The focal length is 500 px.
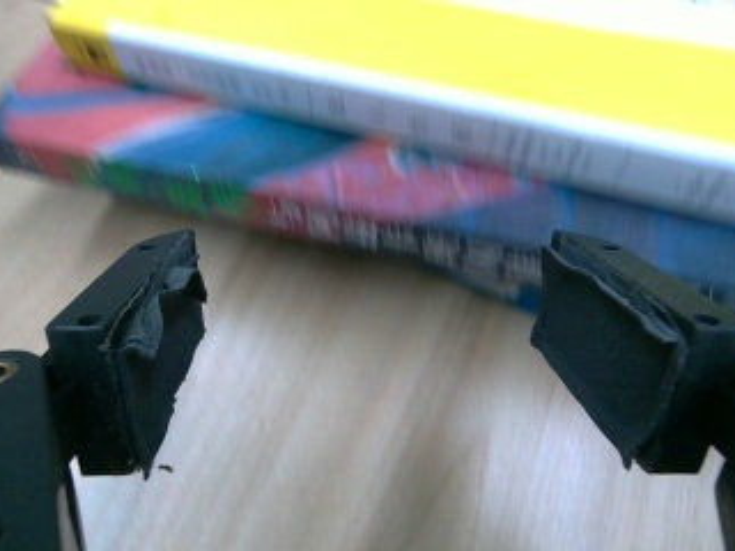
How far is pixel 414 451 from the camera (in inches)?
5.33

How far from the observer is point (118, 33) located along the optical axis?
0.13m

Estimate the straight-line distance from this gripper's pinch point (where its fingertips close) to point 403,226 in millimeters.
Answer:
16

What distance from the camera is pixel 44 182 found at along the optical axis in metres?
0.19

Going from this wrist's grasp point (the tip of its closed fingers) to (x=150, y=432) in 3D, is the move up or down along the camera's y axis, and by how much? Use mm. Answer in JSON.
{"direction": "down", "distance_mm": 20}

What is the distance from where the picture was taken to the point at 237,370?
0.15 m

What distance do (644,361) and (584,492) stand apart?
0.256 ft

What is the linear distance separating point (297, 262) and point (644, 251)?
0.10 metres

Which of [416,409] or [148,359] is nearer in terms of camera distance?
[148,359]

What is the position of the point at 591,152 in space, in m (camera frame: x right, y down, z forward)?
(0.049, -0.027, 0.112)

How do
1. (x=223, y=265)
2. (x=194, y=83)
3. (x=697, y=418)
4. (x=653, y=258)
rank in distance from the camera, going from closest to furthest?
(x=697, y=418)
(x=653, y=258)
(x=194, y=83)
(x=223, y=265)

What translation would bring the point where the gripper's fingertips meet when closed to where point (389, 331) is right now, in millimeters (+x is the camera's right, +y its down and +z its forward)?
(3, 15, 41)

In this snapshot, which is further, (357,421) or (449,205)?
(357,421)

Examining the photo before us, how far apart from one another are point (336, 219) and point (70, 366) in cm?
7.3

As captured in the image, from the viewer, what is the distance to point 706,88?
0.377 feet

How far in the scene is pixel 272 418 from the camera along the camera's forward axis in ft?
0.46

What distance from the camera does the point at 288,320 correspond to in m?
0.15

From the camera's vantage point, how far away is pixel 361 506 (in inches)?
5.05

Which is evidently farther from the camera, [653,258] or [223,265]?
[223,265]

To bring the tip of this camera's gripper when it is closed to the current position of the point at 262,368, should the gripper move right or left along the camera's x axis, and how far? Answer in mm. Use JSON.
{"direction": "left", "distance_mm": 34}

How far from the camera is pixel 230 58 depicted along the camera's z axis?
0.12 meters

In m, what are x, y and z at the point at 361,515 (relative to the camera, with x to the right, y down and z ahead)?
(-0.002, 0.061, 0.127)

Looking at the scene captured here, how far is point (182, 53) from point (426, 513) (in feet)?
0.44

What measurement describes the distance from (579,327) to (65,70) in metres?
0.16

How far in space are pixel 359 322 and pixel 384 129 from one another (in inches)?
2.33

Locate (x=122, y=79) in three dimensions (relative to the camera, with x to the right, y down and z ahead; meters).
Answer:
(-0.072, -0.058, 0.141)

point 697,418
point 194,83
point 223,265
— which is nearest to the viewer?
point 697,418
